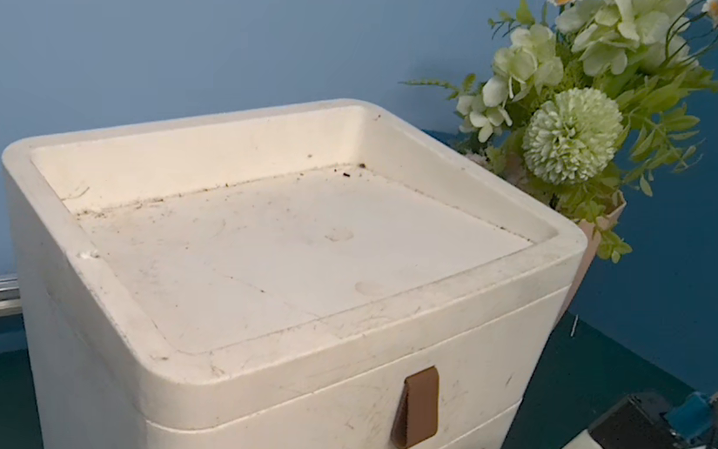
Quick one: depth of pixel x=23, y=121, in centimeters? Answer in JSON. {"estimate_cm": 51.5}
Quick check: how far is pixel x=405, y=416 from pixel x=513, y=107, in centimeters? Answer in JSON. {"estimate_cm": 34.3}
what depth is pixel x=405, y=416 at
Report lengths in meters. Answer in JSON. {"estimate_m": 0.273}
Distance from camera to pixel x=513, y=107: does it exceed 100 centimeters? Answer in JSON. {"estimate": false}
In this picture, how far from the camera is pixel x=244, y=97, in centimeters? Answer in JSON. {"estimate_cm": 62.6}
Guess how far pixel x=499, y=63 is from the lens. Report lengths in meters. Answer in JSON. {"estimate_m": 0.537}
